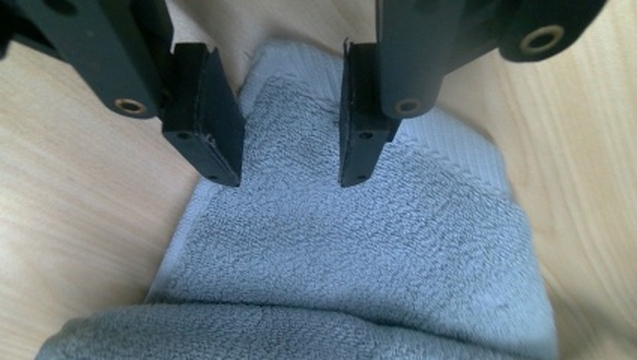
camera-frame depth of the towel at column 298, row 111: 9.4 cm
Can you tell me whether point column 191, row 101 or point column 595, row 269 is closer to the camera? point column 191, row 101
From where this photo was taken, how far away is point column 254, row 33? 9.9 cm
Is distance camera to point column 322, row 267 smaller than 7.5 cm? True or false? false
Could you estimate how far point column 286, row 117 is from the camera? 9.5 cm
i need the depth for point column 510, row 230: 14.0 cm
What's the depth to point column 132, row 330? 11.6 cm
